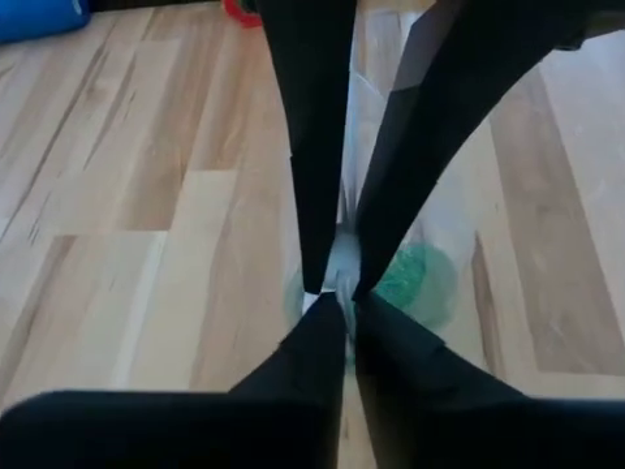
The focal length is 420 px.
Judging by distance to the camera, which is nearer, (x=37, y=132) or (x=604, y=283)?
(x=604, y=283)

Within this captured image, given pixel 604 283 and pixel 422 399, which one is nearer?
pixel 422 399

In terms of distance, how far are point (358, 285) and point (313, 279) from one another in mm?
11

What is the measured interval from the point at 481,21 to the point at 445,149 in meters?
0.024

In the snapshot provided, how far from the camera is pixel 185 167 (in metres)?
0.317

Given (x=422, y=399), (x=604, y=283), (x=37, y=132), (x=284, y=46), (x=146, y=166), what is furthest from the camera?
(x=37, y=132)

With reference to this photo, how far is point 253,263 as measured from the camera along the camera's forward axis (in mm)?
267

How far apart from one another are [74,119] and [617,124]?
16.69 inches

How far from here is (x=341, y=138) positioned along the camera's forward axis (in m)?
0.089

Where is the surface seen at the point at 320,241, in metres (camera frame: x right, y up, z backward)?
(0.002, -0.002, -0.099)

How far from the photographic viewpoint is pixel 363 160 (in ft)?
0.987

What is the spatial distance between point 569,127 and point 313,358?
0.304 m

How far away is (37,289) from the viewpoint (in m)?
0.273

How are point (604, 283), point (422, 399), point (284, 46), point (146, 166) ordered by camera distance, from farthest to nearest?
point (146, 166), point (604, 283), point (284, 46), point (422, 399)

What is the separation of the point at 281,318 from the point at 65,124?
0.272 metres

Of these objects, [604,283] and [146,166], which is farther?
[146,166]

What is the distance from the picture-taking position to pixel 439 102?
85mm

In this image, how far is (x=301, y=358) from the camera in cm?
6.8

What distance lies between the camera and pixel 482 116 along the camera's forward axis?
0.281ft

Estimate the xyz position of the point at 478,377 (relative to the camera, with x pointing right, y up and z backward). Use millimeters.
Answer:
(24, -21, -63)

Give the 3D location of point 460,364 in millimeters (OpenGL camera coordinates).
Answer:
(23, -20, -67)

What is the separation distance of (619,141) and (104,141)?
38.1cm

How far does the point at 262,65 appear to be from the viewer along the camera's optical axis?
0.371 meters
